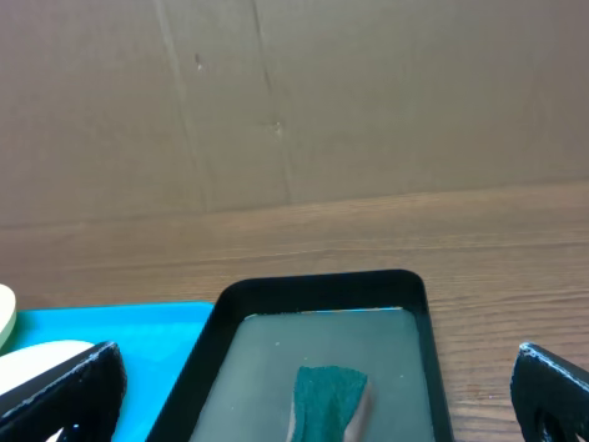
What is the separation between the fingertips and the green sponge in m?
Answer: 0.202
